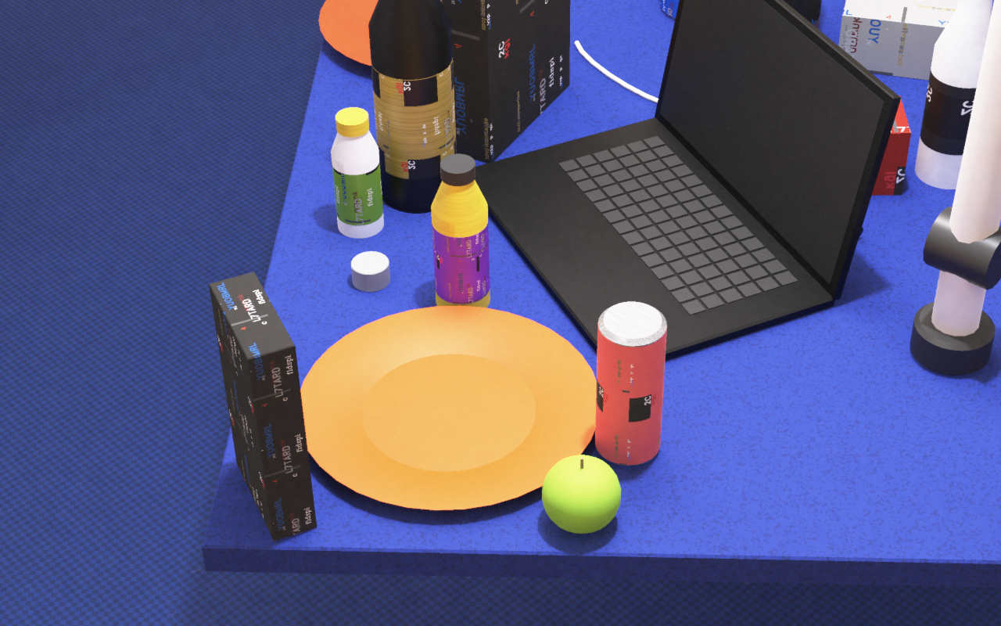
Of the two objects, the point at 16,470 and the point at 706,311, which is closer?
the point at 706,311

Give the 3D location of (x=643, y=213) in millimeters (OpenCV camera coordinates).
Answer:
(136, -95, 1652)

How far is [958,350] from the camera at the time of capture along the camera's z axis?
4.790 ft

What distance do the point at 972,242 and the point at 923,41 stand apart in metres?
0.48

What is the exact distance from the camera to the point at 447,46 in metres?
1.59

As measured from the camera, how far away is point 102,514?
2.51 meters

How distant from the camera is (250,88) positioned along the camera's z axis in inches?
133.95

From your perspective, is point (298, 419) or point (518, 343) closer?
point (298, 419)

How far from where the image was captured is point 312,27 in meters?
3.58

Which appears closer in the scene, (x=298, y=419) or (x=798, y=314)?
(x=298, y=419)

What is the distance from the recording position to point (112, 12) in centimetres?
364.5

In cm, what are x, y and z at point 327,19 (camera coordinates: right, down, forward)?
(-19.3, -32.7, 193.6)

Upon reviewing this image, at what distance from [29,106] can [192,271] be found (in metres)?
0.66

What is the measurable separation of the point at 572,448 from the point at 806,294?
292mm

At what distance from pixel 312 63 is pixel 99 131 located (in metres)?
0.45

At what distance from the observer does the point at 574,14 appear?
1972 millimetres

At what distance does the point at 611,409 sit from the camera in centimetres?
136.6
